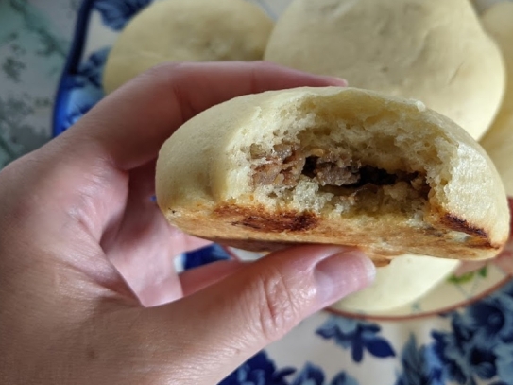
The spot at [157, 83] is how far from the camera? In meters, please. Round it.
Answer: 0.31 metres
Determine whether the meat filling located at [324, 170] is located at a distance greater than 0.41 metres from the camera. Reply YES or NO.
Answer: NO
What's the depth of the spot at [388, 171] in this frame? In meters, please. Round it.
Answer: 0.24 metres
